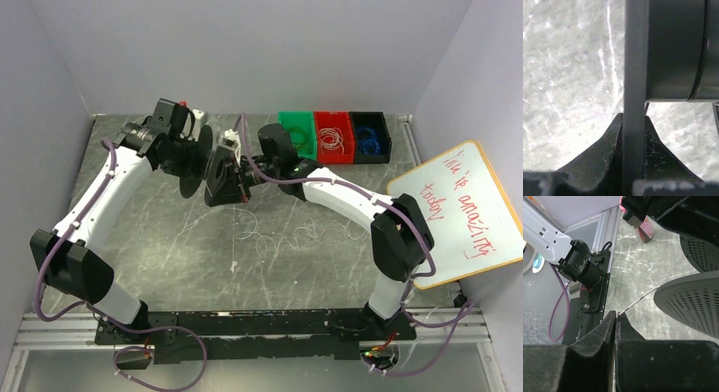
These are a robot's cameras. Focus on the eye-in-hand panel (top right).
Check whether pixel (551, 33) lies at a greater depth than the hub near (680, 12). yes
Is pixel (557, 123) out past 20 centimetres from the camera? yes
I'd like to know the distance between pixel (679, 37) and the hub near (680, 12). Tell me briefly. It comes to 0.9 centimetres.
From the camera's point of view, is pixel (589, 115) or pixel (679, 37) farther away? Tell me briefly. Pixel (589, 115) sits farther back.
